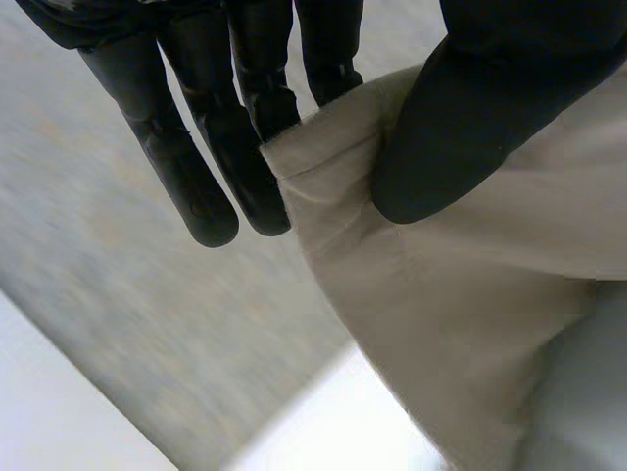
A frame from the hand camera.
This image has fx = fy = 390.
Input: From where this photo was taken, how far away is the spot at (119, 412)? (in cm)
Output: ~59.6 centimetres.
Input: Straight-line distance, the spot at (383, 425) to the spot at (266, 366)? (in cm)
Output: ~22.6 centimetres.
Input: Give me the range from the camera to the spot at (150, 388). (in cm)
Output: ~60.6 centimetres.
Input: farther from camera: the spot at (68, 392) or the spot at (383, 425)?
Output: The spot at (68, 392).
Input: Could you estimate how far the spot at (266, 366) is from the camera? (in cm)
Output: ~62.0 centimetres.
Input: Quick one: depth of the spot at (408, 26)? (in cm)
Output: ~64.5 centimetres.
Input: How far from the camera would you say the spot at (35, 392) is? (in cm)
Output: ~51.5 centimetres.
